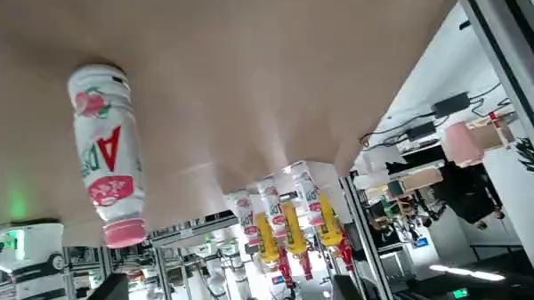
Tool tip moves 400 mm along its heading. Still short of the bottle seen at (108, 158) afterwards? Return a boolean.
False
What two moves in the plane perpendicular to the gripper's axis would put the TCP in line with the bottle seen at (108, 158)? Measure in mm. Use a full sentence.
To line the gripper up with the bottle seen at (108, 158) in its own frame, it should move 142 mm left and 34 mm up.
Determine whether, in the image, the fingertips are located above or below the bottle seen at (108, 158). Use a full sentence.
In the image, the fingertips are below the bottle seen at (108, 158).
